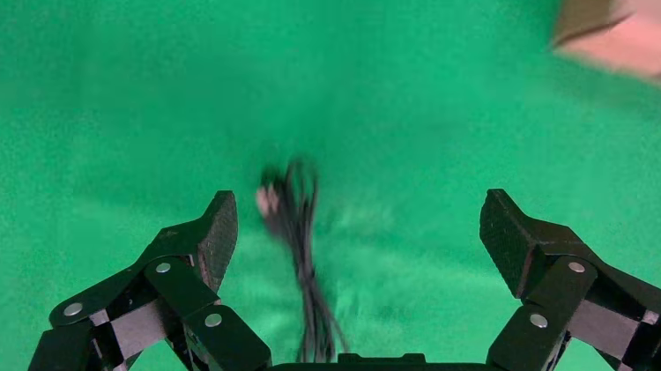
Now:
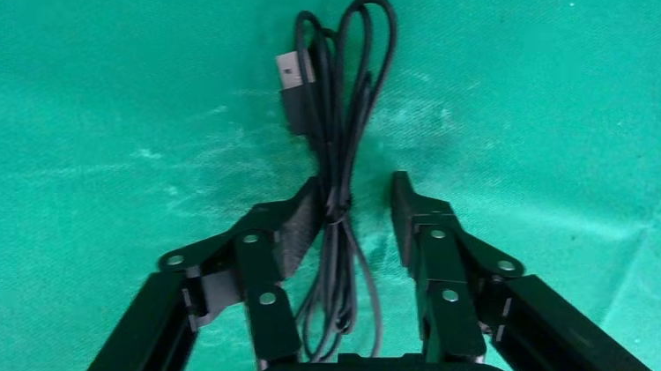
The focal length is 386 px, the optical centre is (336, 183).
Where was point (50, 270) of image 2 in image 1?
hidden
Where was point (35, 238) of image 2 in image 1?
hidden
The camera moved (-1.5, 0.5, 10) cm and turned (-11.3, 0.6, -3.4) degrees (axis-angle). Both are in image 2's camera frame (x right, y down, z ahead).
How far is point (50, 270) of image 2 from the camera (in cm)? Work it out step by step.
Same point in image 1: hidden, so can't triangulate
Depth by eye: about 14.6 cm
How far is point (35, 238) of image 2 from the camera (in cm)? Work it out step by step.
Same point in image 1: hidden, so can't triangulate
Depth by eye: about 14.1 cm
